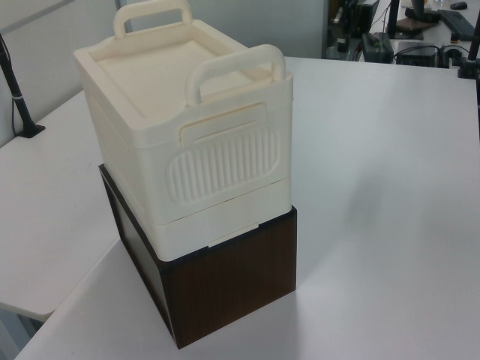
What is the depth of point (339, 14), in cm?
99.3
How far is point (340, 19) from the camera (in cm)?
99.6
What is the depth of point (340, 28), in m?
0.997
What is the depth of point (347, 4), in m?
0.986
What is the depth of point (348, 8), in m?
0.994
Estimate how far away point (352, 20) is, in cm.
103.6
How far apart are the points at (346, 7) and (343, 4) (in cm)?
0.9
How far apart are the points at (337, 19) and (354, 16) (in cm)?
6.2
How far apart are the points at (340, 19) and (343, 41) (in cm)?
7.3
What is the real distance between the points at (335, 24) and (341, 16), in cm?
2.2
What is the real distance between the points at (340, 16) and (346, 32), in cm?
5.6
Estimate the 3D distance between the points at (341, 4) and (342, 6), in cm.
0.5
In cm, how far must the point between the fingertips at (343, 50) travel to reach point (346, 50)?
1.5
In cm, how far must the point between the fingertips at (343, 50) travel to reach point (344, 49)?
1.5
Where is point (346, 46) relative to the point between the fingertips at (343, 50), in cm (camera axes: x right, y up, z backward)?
0.4, 0.5, 2.0
